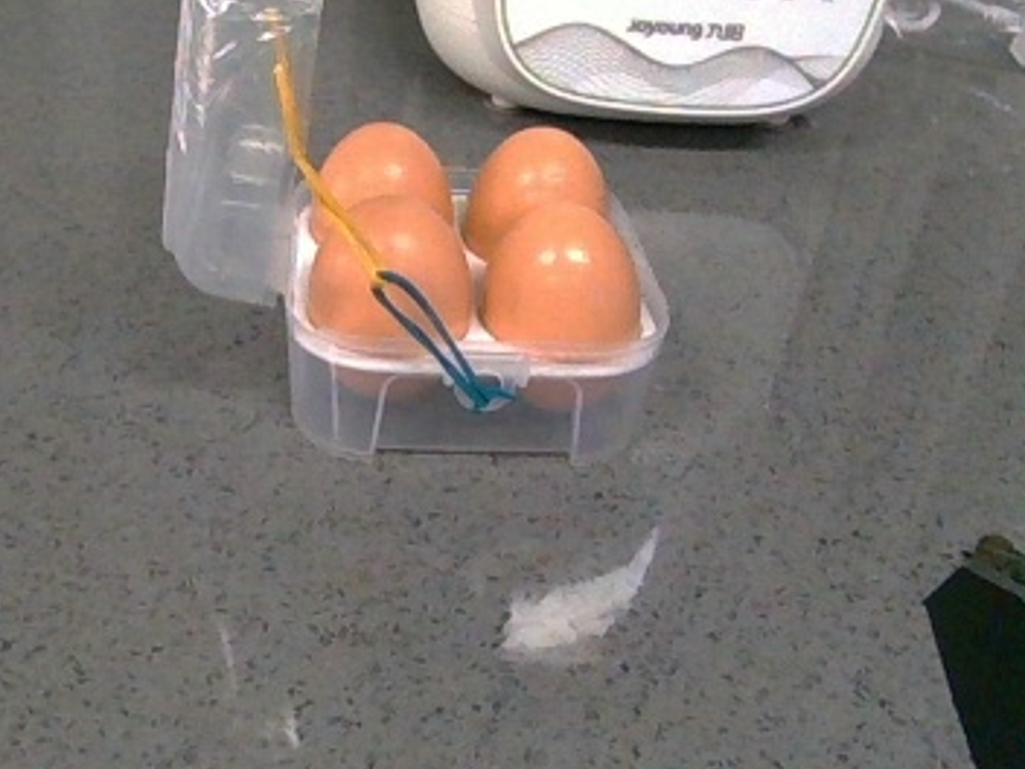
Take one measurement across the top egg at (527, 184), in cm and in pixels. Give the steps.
Physical size ≈ 3.8 cm
Opposite edges: (468, 207), (594, 160)
Size in pixels = sqrt((594 - 468)^2 + (207 - 160)^2) = 134 px
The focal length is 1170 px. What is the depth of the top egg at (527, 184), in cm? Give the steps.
Depth = focal length * physical size / size in pixels = 1170 * 3.8 / 134 = 33.2 cm
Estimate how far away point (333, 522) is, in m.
0.287
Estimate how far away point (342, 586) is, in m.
0.269
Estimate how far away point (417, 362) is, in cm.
29.0
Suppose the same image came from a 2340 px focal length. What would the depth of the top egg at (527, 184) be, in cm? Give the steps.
Depth = focal length * physical size / size in pixels = 2340 * 3.8 / 134 = 66.4 cm
